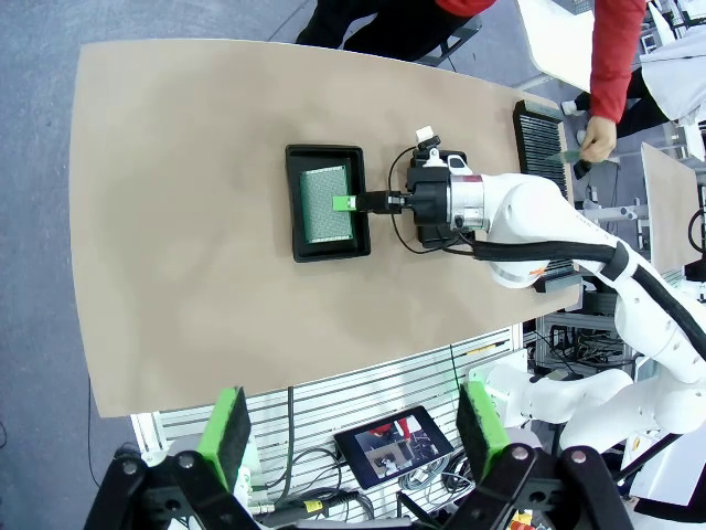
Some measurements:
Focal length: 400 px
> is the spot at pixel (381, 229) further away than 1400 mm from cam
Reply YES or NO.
NO.
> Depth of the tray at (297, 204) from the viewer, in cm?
63.0 cm.
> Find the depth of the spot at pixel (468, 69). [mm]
1999 mm.
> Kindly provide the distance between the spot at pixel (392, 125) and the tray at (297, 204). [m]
0.260 m.
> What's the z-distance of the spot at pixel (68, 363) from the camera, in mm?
1159 mm.
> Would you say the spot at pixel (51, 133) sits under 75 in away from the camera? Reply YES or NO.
YES.
